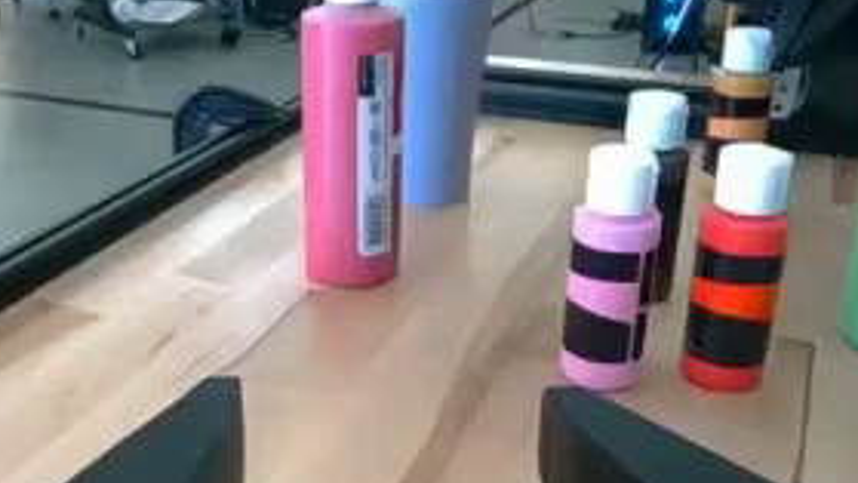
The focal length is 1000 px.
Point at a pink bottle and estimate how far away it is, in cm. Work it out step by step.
Location: (352, 29)
Endpoints: (302, 116), (401, 116)
Span in pixels = 401 - 302 = 99 px
Physical span ≈ 4.5 cm
Depth = focal length * physical span / span in pixels = 1000 * 4.5 / 99 = 45.5 cm
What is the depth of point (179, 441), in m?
0.089
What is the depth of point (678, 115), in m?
0.449
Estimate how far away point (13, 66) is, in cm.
360.2
